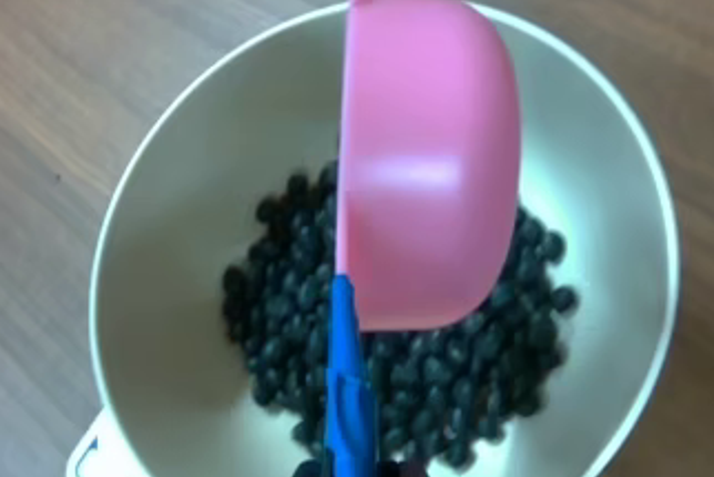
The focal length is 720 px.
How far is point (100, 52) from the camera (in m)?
0.40
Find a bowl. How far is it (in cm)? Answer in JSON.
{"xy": [247, 127], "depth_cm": 25.2}
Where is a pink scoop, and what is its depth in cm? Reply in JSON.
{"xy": [429, 149], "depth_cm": 11.8}
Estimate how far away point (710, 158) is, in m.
0.28
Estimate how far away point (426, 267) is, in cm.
12.6
